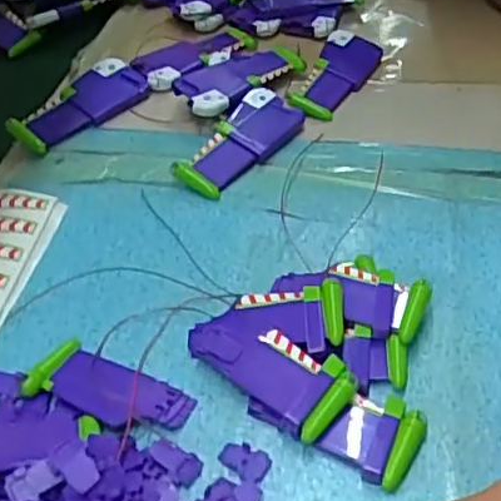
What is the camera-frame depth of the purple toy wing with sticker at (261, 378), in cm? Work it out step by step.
Edge pixels: (197, 324), (312, 413)
True size parallel to the image plane ≈ 8.1 cm
Size in pixels = √((312 − 197)² + (413 − 324)²) = 145 px
Focal length ≈ 730 px
Depth = focal length × true size / size in pixels = 730 × 8.1 / 145 = 40.8 cm
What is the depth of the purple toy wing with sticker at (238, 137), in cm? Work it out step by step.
Edge pixels: (193, 191), (285, 101)
True size parallel to the image plane ≈ 10.1 cm
Size in pixels = √((285 − 193)² + (191 − 101)²) = 129 px
Depth = focal length × true size / size in pixels = 730 × 10.1 / 129 = 57.2 cm
